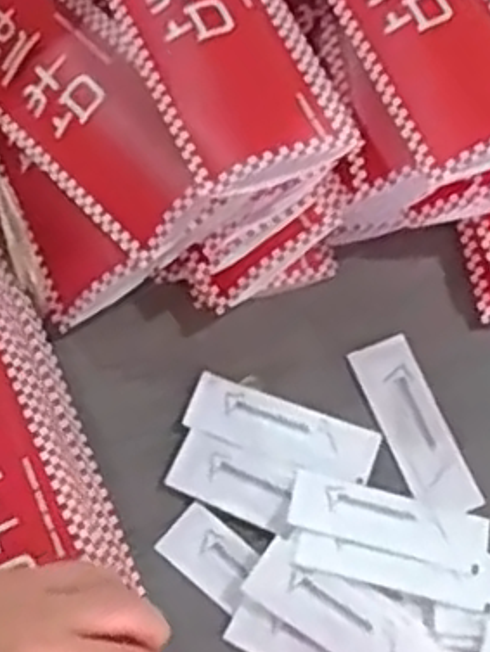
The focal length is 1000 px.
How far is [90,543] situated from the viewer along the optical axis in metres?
0.434

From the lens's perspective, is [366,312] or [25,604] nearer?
[25,604]

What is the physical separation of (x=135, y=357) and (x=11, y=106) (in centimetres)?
14.1

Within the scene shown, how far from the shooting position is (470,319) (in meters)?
0.503

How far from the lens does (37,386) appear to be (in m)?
0.461

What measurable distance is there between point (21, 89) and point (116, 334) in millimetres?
131

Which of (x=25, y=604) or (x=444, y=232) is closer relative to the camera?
(x=25, y=604)

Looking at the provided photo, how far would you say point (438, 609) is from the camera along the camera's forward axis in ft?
1.452

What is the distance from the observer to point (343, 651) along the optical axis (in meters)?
0.438

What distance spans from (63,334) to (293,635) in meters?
0.183

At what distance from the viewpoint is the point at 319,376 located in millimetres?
494

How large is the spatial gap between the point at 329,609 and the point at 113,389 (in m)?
0.151

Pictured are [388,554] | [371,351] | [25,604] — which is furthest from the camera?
[371,351]

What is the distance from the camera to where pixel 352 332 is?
0.501m

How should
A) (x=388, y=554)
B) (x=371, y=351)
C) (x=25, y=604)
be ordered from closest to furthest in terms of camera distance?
(x=25, y=604) → (x=388, y=554) → (x=371, y=351)

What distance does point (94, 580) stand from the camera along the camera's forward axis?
1.290 ft

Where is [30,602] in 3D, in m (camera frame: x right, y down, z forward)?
(-0.082, 0.106, 0.372)

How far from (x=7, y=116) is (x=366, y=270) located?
19.7 cm

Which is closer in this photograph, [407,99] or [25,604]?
[25,604]

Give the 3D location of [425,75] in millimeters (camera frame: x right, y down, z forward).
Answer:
(84, -117, 480)

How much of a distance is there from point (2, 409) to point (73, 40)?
0.611 feet

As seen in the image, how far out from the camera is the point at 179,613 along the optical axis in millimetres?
449

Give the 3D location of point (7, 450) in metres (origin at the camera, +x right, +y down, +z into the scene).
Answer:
(-0.106, 0.056, 0.440)
